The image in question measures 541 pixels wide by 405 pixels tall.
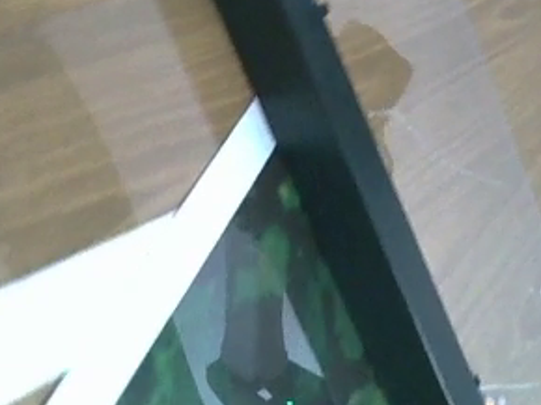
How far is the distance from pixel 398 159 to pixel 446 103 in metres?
0.052

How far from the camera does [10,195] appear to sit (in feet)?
0.575

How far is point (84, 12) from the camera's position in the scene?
19.9 centimetres

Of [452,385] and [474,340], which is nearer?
[452,385]

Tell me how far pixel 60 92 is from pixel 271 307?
0.094 metres

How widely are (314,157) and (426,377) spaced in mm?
85

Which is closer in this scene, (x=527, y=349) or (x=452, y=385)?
(x=452, y=385)

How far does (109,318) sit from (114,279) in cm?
1.0

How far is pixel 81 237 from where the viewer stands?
18.8cm

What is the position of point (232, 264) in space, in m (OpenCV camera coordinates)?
(-0.012, 0.019, 0.224)

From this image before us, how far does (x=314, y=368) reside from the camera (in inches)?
9.60

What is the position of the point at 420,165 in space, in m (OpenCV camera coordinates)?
(0.063, -0.016, 0.310)

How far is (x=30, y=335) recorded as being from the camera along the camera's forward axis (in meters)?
0.174

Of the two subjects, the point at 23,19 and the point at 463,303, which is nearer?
the point at 23,19

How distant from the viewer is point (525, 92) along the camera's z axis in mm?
397

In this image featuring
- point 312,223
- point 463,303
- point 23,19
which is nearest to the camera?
point 23,19

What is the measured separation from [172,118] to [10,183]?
0.057m

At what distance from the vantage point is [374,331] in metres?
0.257

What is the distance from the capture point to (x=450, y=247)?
317 millimetres

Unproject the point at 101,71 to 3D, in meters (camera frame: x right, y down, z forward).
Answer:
(-0.047, -0.036, 0.200)

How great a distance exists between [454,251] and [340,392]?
9.7 cm

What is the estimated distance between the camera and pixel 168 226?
209mm

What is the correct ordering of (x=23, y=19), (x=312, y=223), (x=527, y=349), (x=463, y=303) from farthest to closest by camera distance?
(x=527, y=349)
(x=463, y=303)
(x=312, y=223)
(x=23, y=19)
